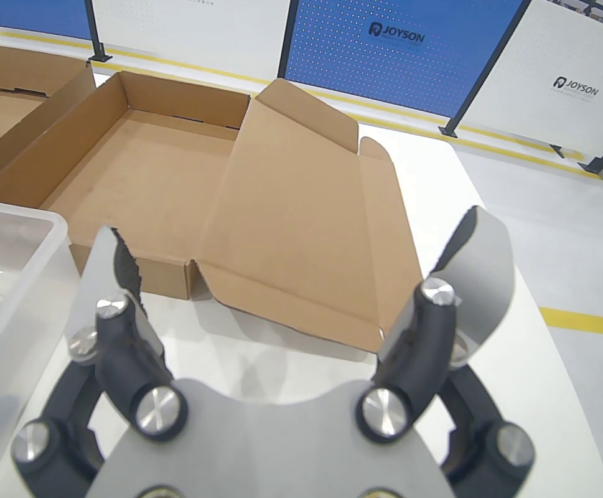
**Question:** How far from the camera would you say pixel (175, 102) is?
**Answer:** It's roughly 44.3 cm from the lens.

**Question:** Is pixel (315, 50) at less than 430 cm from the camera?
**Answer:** Yes

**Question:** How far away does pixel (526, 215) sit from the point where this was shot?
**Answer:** It's about 188.9 cm away.

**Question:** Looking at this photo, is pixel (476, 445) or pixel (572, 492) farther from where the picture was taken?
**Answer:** Pixel (572, 492), I'd say.

